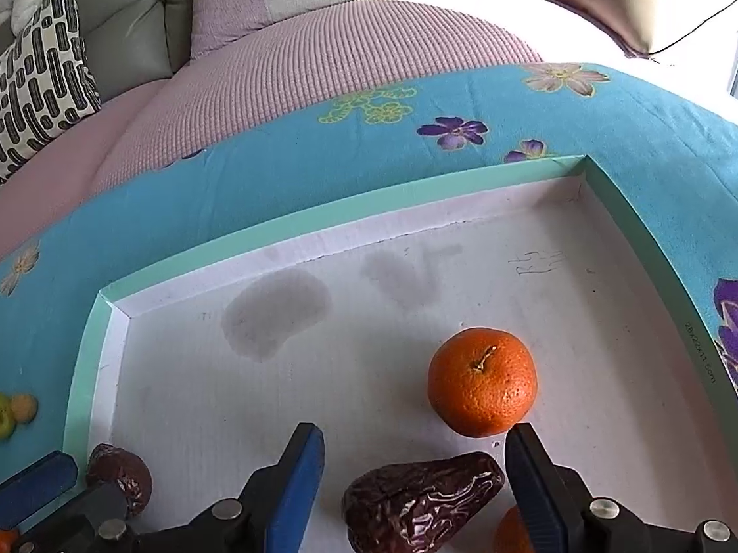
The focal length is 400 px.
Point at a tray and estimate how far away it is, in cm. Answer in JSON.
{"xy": [320, 314], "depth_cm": 18.7}
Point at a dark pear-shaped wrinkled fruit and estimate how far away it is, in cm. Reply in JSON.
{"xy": [400, 509], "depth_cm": 10.9}
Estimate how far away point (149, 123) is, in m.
0.394
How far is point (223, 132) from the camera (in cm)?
33.7
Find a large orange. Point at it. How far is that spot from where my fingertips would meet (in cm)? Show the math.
Where the fingertips would meet: pixel (414, 439), depth ≈ 12.9 cm
Large orange: pixel (480, 374), depth ≈ 12.8 cm
Ahead = object depth - fingertip depth = 12.8 - 12.9 = -0.1 cm
Right of the fingertips ≈ 2.1 cm
Down from the fingertips ≈ -2.2 cm
Total distance = √(ahead² + right² + down²) = √((-0.1)² + 2.1² + (-2.2)²) = 3.0 cm
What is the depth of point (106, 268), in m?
0.249
